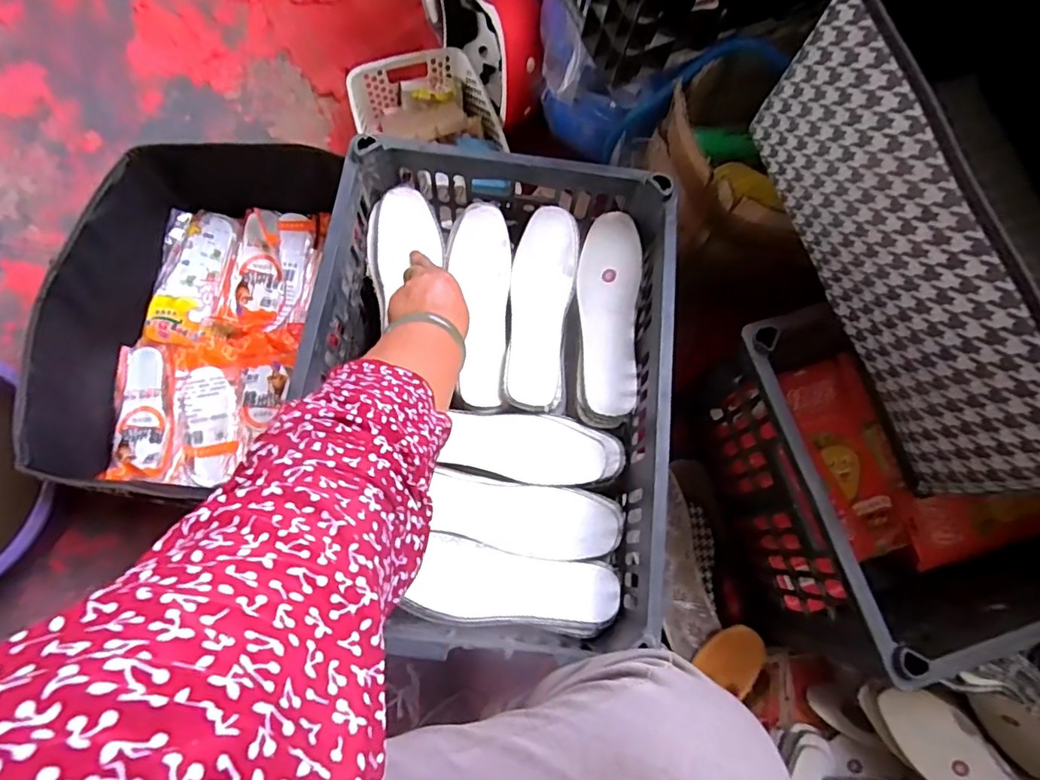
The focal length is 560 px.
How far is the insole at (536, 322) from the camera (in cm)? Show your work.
Opposite edges: (553, 205), (529, 411)
Physical size ≈ 22.6 cm
Size in the image = √((553 − 529)² + (411 − 205)²) = 207 px
Depth = focal length × physical size ÷ size in the image = 560 × 22.6 ÷ 207 = 61.1 cm
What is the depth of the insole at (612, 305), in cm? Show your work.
Opposite edges: (609, 211), (608, 426)
Physical size ≈ 23.4 cm
Size in the image = √((609 − 608)² + (426 − 211)²) = 215 px
Depth = focal length × physical size ÷ size in the image = 560 × 23.4 ÷ 215 = 60.9 cm
